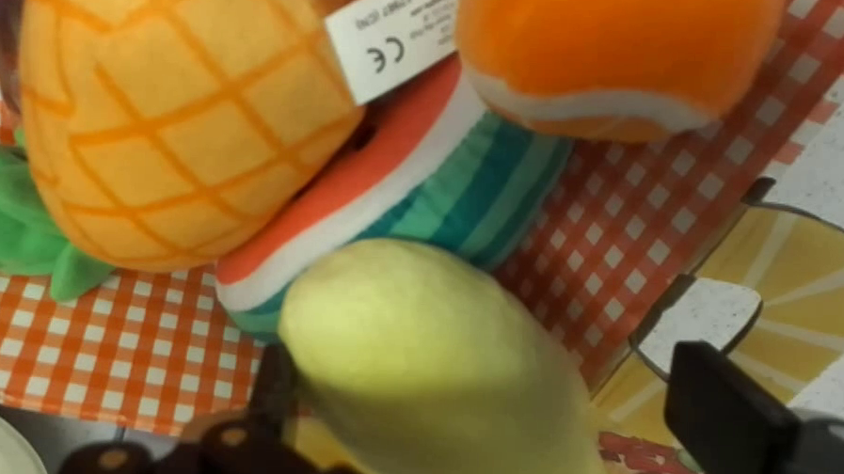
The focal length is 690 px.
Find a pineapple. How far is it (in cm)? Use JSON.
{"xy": [182, 110], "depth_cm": 14.0}
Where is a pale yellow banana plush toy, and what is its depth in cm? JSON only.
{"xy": [436, 355], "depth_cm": 13.6}
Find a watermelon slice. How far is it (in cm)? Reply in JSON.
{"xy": [398, 195], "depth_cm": 14.9}
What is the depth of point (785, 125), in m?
0.154
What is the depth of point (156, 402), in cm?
20.8
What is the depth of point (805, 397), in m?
0.358
